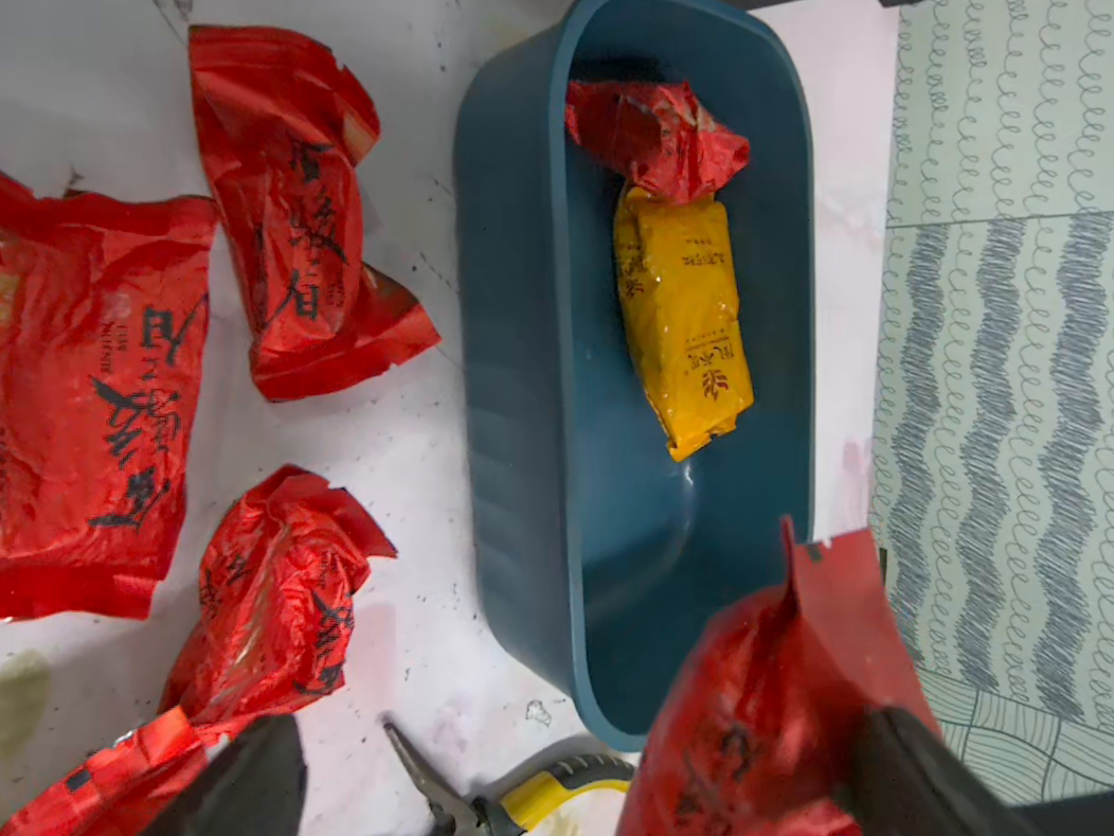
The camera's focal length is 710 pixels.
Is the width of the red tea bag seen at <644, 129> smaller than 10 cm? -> yes
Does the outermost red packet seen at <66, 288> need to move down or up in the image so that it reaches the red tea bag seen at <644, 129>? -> up
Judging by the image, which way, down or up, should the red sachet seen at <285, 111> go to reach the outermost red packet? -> down
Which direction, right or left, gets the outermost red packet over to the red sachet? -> right
